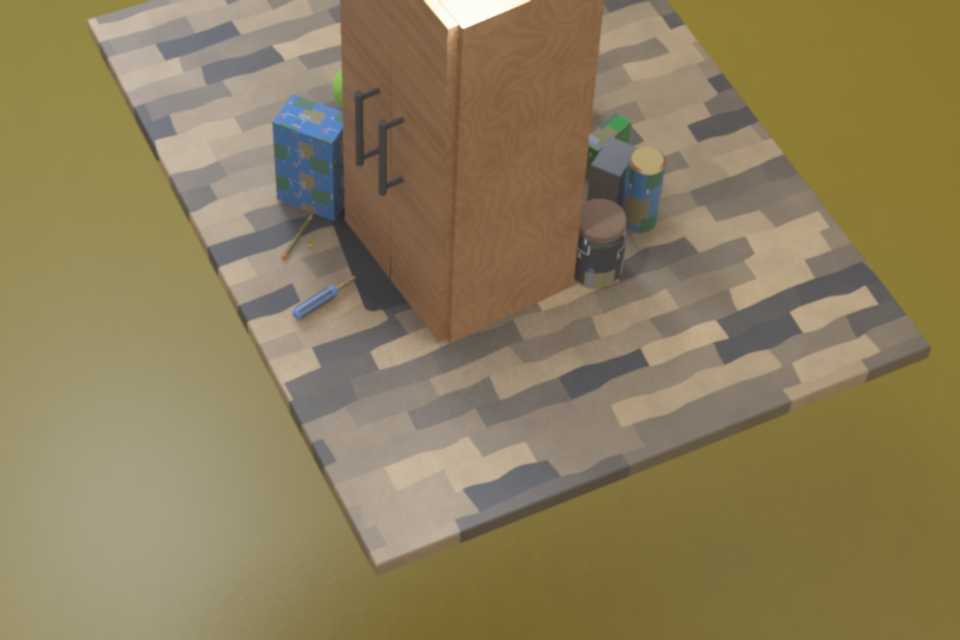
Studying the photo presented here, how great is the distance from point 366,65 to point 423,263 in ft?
0.94

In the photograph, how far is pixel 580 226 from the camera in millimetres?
2962

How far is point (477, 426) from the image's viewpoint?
288.6cm

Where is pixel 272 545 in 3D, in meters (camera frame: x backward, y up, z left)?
(-3.788, -0.398, 0.366)

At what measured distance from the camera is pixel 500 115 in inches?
104.53

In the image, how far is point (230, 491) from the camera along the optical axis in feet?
12.65

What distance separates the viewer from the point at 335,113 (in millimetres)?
3004

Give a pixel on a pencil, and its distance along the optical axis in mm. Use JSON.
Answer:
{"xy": [296, 238], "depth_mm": 3068}

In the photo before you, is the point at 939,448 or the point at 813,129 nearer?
the point at 939,448

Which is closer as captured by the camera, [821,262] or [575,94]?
[575,94]

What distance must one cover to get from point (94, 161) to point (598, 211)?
1654mm

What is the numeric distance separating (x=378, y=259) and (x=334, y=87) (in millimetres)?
312

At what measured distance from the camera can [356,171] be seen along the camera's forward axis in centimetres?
296.9

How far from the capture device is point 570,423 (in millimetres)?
2894

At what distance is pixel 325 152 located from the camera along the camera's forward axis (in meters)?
2.99

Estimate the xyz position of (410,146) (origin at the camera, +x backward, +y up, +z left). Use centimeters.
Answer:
(-275.2, 22.2, 8.9)

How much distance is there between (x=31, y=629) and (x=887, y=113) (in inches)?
80.77

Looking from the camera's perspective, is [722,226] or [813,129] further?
[813,129]
